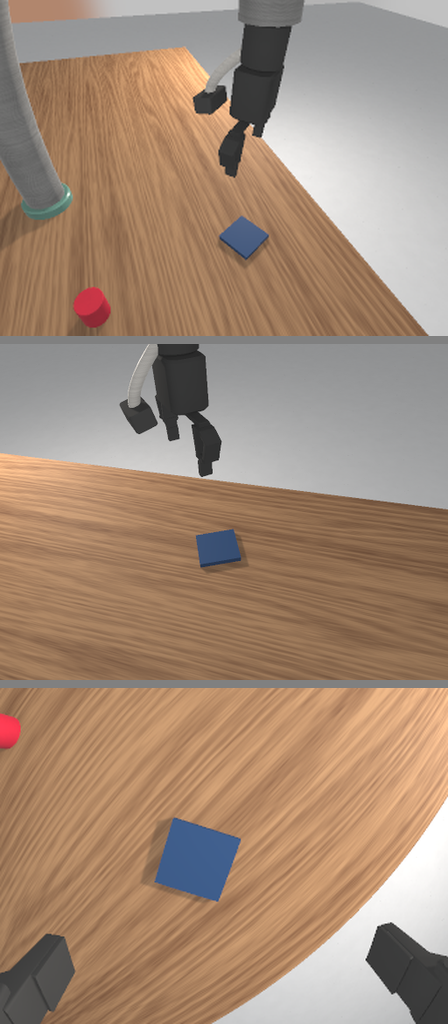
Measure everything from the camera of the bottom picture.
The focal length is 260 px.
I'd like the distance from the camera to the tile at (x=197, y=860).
Approx. 252 mm.
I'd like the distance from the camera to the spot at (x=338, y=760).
Approx. 243 mm.
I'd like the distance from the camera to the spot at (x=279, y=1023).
Approx. 1129 mm.
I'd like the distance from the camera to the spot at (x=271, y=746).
Approx. 236 mm.
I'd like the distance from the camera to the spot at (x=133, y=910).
Approx. 271 mm.
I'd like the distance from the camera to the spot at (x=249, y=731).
Approx. 231 mm.
